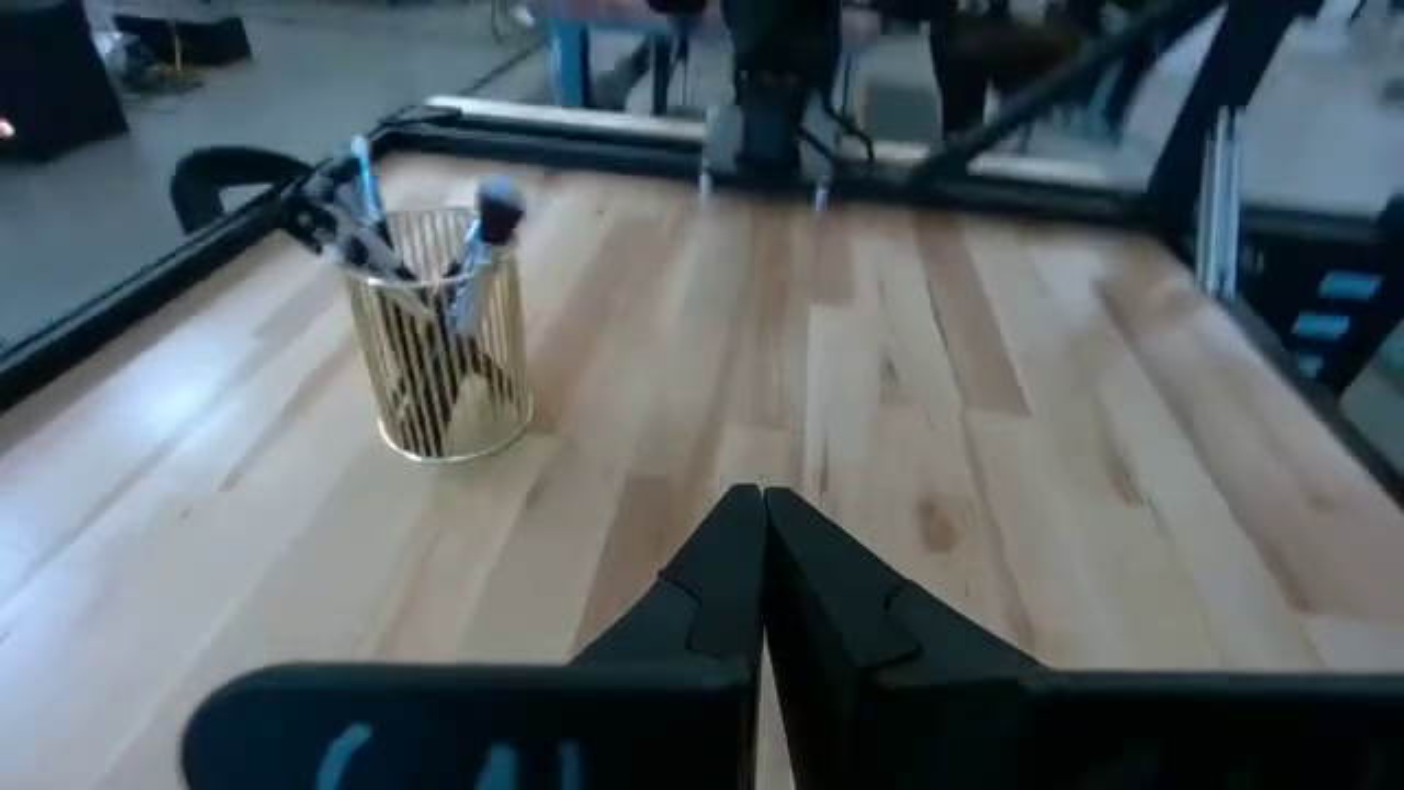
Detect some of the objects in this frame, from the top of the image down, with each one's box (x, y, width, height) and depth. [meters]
- makeup brush: [415, 178, 109, 252]; 0.310 m
- gold wire cup: [342, 208, 191, 255]; 0.325 m

